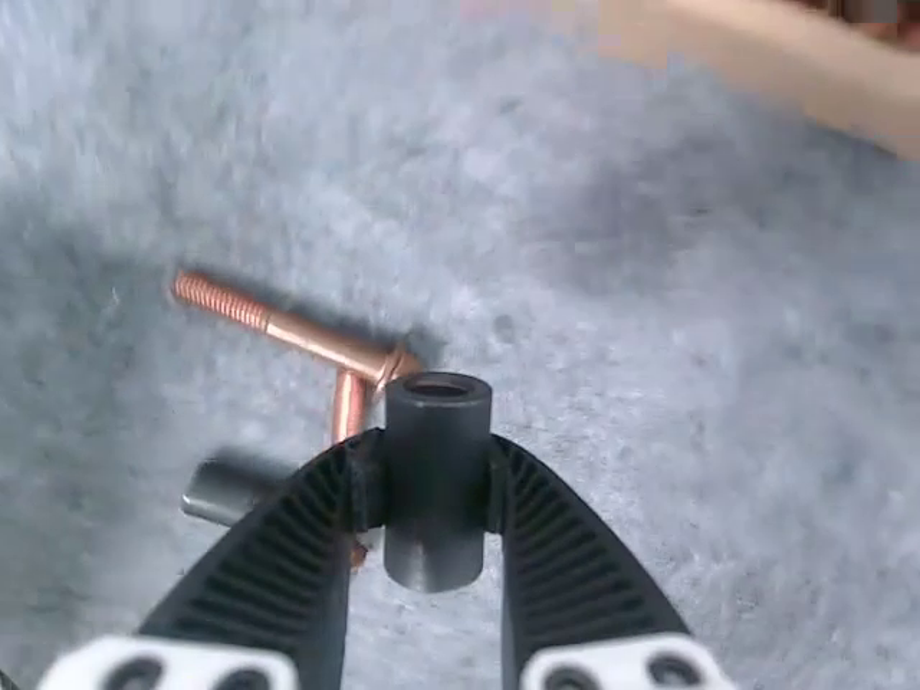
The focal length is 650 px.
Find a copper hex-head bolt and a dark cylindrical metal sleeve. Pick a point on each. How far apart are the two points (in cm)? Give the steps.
Copper hex-head bolt: pixel (375, 365), depth ≈ 19.5 cm
Dark cylindrical metal sleeve: pixel (439, 413), depth ≈ 11.3 cm
Difference across the image ≈ 2.1 cm
Depth difference = 19.5 - 11.3 = 8.2 cm
Distance = √(difference across the image² + depth difference²) = √(2.1² + 8.2²) = 8.5 cm
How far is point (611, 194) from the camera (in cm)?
18.3
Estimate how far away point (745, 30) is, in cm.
15.5
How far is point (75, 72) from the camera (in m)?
0.17
